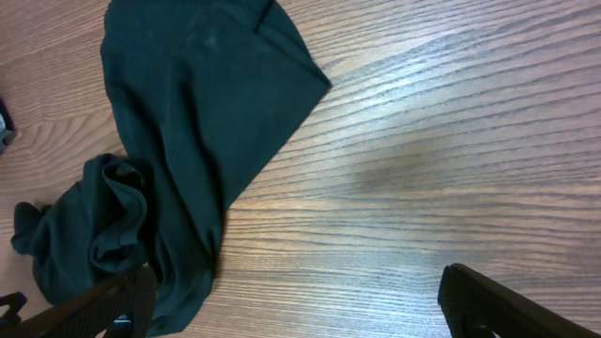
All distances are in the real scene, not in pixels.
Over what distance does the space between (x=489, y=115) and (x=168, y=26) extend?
0.30 metres

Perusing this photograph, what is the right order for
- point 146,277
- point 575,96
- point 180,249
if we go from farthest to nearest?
1. point 180,249
2. point 575,96
3. point 146,277

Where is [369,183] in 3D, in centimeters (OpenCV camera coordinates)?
(6.3, 1.4, 26.8)

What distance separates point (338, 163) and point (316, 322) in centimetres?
16.2

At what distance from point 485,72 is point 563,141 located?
0.242ft

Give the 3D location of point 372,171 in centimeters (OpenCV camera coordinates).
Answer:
(6.5, 0.3, 26.5)

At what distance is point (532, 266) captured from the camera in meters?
0.23

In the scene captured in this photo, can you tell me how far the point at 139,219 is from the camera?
0.28 meters

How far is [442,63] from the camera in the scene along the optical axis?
23.6 centimetres

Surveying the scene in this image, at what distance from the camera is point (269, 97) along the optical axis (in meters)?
0.28

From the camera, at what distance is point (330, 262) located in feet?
0.95

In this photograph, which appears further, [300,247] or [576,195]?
[300,247]

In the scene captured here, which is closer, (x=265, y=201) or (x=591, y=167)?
(x=591, y=167)

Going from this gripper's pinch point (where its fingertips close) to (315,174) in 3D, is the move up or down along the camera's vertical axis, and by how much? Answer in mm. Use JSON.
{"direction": "up", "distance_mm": 29}

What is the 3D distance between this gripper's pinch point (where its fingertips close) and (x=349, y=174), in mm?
186

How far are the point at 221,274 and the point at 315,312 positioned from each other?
111 millimetres

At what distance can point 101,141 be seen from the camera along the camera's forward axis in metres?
0.37

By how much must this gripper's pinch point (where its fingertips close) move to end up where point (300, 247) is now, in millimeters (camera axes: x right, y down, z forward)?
(3, 43, 203)

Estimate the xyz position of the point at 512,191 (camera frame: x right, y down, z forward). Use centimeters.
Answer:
(16.5, 1.8, 23.2)

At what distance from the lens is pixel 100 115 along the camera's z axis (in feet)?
1.19

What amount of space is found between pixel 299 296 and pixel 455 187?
0.592 feet

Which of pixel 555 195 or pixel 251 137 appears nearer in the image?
pixel 555 195

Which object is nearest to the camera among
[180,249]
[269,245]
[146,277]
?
[146,277]

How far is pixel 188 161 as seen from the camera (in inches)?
11.47

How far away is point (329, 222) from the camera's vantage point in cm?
28.5

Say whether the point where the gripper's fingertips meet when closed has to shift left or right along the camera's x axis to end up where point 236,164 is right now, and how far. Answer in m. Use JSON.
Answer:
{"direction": "left", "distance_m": 0.060}

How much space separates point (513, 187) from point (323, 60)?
0.601 ft
